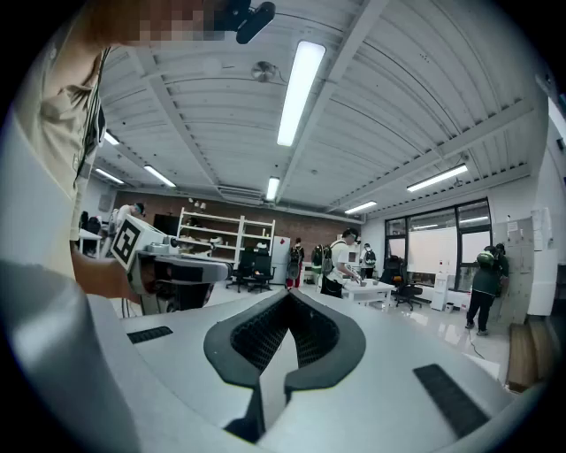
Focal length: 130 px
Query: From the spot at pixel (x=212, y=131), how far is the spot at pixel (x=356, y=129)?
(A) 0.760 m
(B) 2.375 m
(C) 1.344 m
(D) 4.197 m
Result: B
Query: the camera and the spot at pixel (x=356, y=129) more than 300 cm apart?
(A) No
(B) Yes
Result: A
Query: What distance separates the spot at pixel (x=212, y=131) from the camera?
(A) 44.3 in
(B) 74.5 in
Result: B
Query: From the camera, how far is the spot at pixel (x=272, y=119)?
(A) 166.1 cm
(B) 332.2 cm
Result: A
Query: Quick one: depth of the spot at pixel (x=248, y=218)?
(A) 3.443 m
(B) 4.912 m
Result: B
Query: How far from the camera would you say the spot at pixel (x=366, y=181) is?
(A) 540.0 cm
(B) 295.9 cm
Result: B
